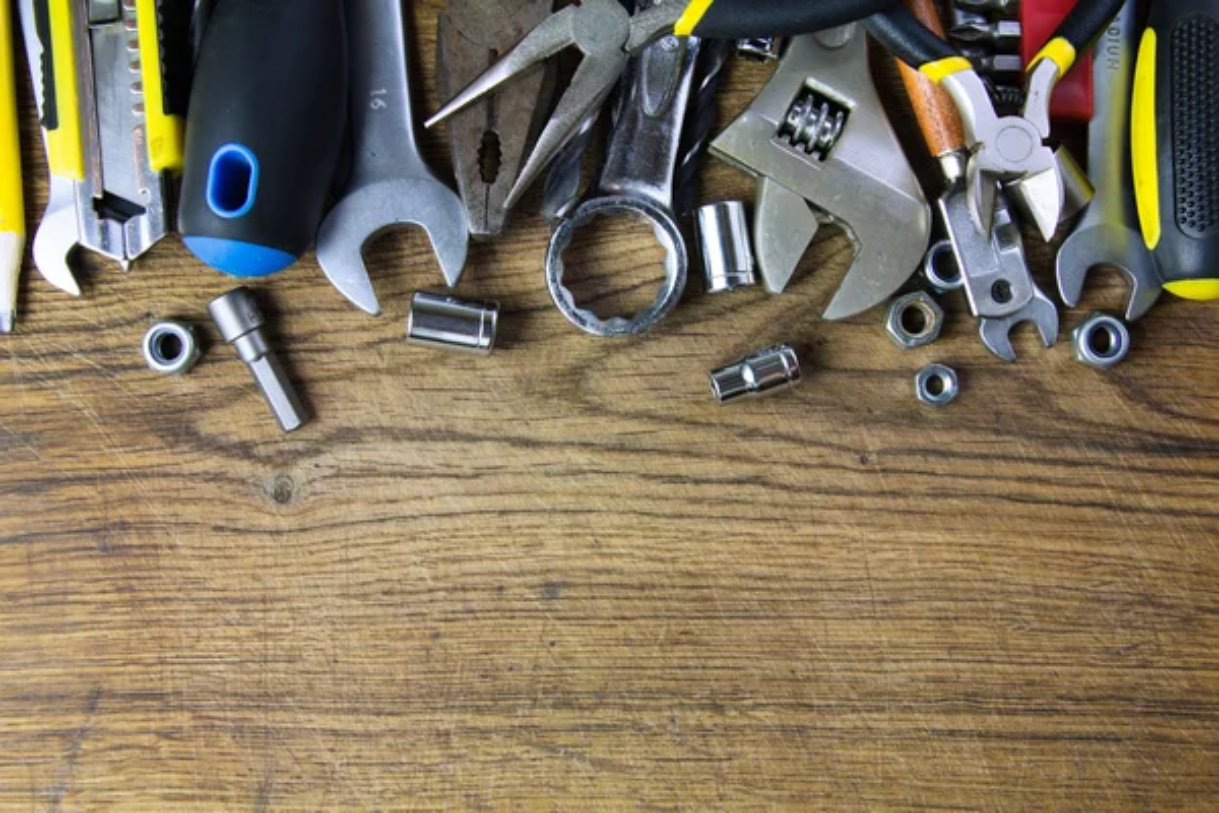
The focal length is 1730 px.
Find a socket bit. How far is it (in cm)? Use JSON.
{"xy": [257, 354], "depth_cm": 43.5}
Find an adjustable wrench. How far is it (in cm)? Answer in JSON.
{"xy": [829, 169], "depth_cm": 44.1}
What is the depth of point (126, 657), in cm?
43.7
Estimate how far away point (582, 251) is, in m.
0.448
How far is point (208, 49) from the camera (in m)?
0.414
